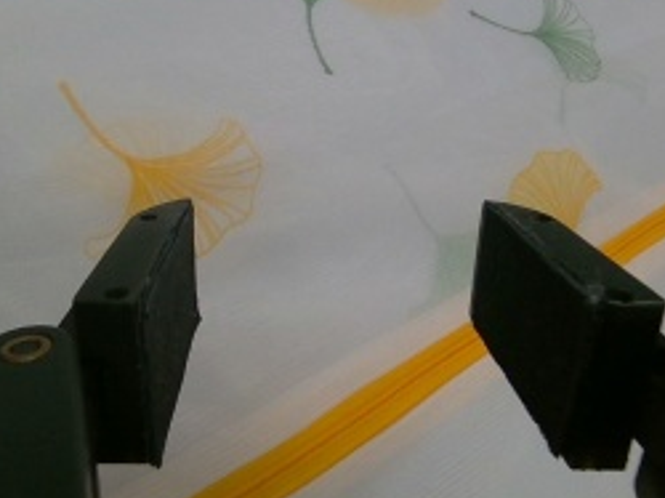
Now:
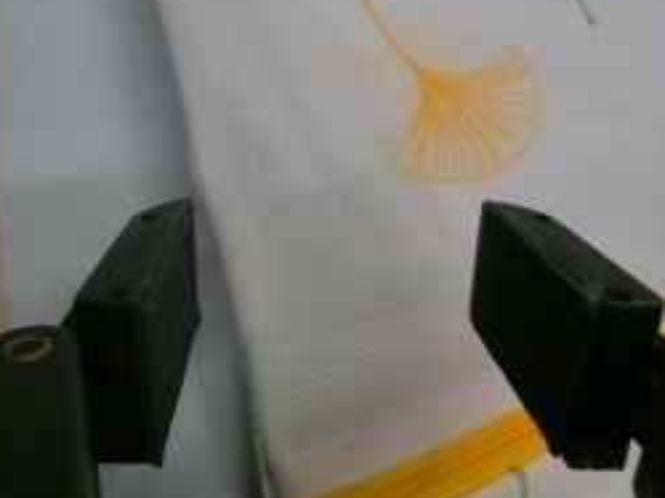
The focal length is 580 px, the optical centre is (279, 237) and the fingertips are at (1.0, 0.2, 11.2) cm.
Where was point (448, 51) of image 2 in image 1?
[161, 136]
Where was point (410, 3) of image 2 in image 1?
[129, 92]
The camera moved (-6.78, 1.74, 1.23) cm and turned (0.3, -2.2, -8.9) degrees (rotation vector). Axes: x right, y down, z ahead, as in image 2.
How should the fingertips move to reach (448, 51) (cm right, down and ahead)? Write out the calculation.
Same point in image 1: (161, 136)
Lens distortion: small
Corrected for the turn = (161, 136) rotated by (-0.3, 2.2, 8.9) degrees = (201, 125)
Parallax in x = 201 − 448 = -247 px
Pixels from centre = 201 − 279 = -78 px
Depth = (focal length × move right − pixels from centre × move ahead) / parallax = (580 × (-6.78) − (-78) × 1.23) / (-247) = (-3932.4 − (-95.94)) / (-247) = -3836.46 / (-247) = 15.5 cm
Right of the camera = (x − centre x) × depth / focal length = (448 − 279) × 15.5 / 580 = 4.5 cm
Down from the camera = (y − centre y) × depth / focal length = (51 − 237) × 15.5 / 580 = -5.0 cm
Offset = (right, down, depth) − fingertips = (4.5, -5.0, 15.5) − (1.0, 0.2, 11.2) = (3.5, -5.2, 4.3) cm
Between the fingers? no
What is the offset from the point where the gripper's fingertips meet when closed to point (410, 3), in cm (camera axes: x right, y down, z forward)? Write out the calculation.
Same point in image 1: (129, 92)
Lens distortion: small
Corrected for the turn = (129, 92) rotated by (-0.3, 2.2, 8.9) degrees = (176, 77)
Parallax in x = 176 − 410 = -234 px
Pixels from centre = 176 − 279 = -103 px
Depth = (focal length × move right − pixels from centre × move ahead) / parallax = (580 × (-6.78) − (-103) × 1.23) / (-234) = (-3932.4 − (-126.69)) / (-234) = -3805.71 / (-234) = 16.3 cm
Right of the camera = (x − centre x) × depth / focal length = (410 − 279) × 16.3 / 580 = 3.7 cm
Down from the camera = (y − centre y) × depth / focal length = (3 − 237) × 16.3 / 580 = -6.6 cm
Offset = (right, down, depth) − fingertips = (3.7, -6.6, 16.3) − (1.0, 0.2, 11.2) = (2.7, -6.8, 5.1) cm
Between the fingers? no
